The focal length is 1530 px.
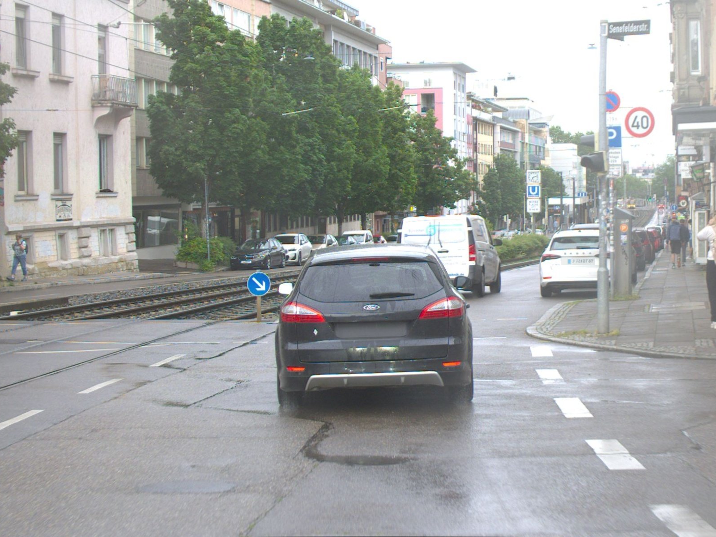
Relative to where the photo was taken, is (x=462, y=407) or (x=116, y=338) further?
(x=116, y=338)

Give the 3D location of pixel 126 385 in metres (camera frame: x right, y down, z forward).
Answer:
(-2.49, 1.26, 16.51)

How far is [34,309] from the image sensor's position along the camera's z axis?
30.6m

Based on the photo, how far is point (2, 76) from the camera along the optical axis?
45468mm

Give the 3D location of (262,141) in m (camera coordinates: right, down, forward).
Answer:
(-4.43, -5.89, 71.37)

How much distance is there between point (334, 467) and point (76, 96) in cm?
4725

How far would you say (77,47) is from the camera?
186 feet

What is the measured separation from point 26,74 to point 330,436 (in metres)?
41.8

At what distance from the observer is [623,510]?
8789 millimetres

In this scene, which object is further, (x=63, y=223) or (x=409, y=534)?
(x=63, y=223)

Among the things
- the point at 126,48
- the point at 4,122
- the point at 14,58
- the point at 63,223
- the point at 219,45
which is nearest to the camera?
the point at 4,122

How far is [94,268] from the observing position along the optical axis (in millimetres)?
57499

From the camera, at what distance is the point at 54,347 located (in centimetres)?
2119

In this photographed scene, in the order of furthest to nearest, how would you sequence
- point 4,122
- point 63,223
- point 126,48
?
point 126,48 > point 63,223 > point 4,122

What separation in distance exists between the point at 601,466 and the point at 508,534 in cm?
258

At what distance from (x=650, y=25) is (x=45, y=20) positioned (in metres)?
36.7

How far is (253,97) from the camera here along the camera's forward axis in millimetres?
71091

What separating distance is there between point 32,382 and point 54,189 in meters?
38.2

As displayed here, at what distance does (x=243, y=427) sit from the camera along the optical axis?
42.0 ft

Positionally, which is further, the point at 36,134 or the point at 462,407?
the point at 36,134

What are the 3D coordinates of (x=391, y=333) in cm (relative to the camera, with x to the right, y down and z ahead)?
(29, 55, 1296)

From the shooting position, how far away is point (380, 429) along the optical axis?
12.9 metres

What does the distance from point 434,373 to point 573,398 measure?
2105 mm
